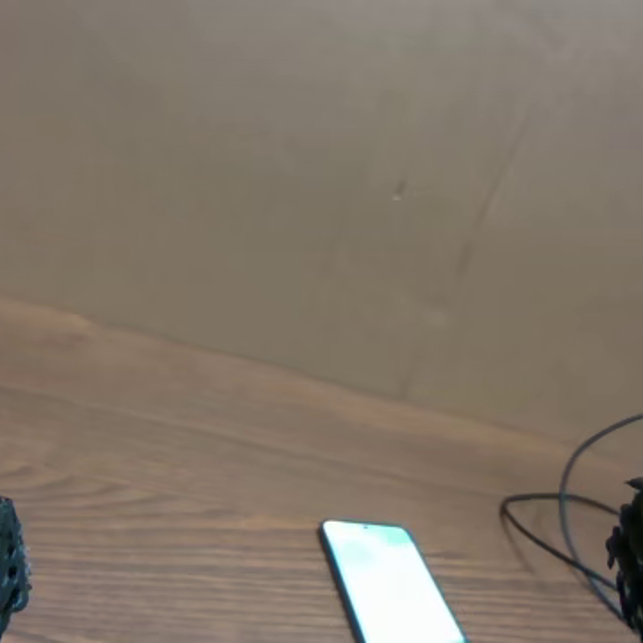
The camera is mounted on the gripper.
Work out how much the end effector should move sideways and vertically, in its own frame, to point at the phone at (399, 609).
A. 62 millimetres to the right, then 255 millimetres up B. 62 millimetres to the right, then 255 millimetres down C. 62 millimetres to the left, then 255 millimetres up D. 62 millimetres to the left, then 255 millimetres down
B. 62 millimetres to the right, then 255 millimetres down

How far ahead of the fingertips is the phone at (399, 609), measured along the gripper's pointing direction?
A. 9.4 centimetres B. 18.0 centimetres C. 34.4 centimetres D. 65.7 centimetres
B. 18.0 centimetres

